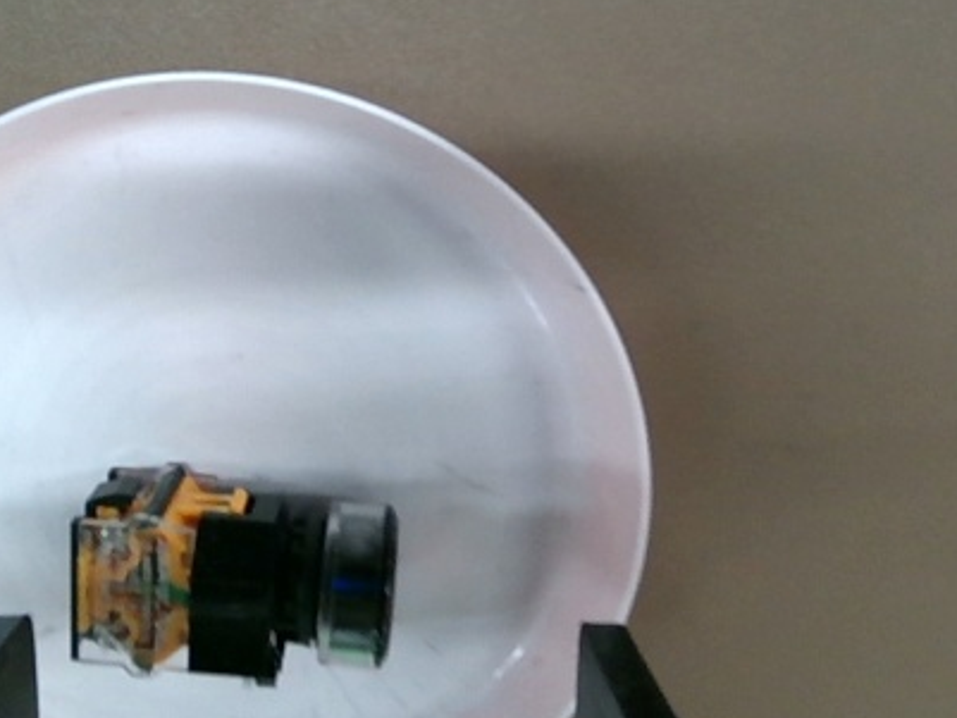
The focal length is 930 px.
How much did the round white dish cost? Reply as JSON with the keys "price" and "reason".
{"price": null, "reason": "The photo doesn't show what the dish cost."}
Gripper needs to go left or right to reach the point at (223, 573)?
For alignment with the point at (223, 573), the direction of travel is left.
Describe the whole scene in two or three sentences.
A round white dish with a raised rim sits on a plain brown surface, partly cut off by the left and bottom edges of the photo. Inside it lies a small component with a clear and orange section, a black body and a shiny metallic ring at its right end. Two dark gripper fingertips show at the bottom of the view.
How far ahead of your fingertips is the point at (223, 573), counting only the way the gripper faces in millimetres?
To be level with the point at (223, 573), the gripper must still advance 23 millimeters.
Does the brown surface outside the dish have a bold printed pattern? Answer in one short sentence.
No, it looks plain brown with no bold pattern.
